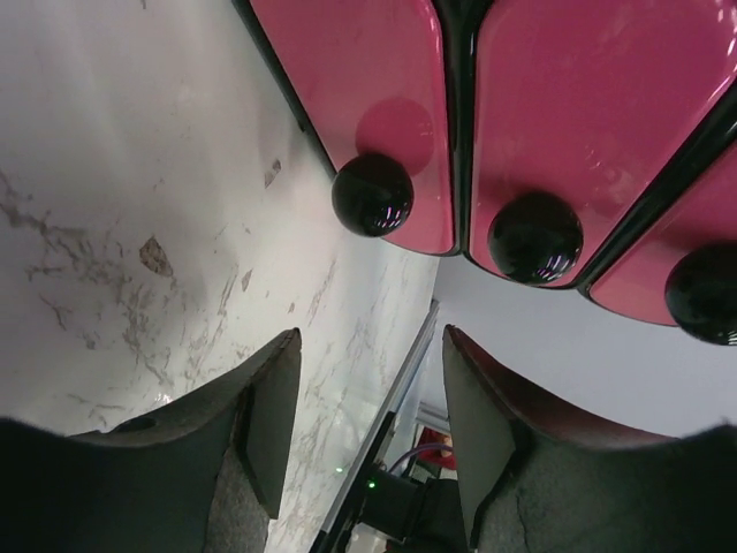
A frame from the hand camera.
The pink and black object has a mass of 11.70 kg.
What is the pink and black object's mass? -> Its mass is 11.70 kg.
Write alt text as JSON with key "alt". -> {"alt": "Dark gripper fingers near a glossy pink and black object with round knobs, beside a marbled white surface"}
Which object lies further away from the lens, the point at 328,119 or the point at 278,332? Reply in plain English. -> Of the point at 328,119 and the point at 278,332, the one with the larger depth is the point at 278,332.
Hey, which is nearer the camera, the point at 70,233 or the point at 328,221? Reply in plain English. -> The nearer to the camera, of the point at 70,233 and the point at 328,221, is the point at 70,233.
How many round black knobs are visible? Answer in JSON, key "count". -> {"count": 3}
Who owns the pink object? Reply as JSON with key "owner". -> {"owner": "can't tell from the photo"}
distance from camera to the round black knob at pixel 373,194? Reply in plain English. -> The camera sees the round black knob at pixel 373,194 at a depth of 157 millimeters.
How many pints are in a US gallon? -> There are 8 US pints in a US gallon.
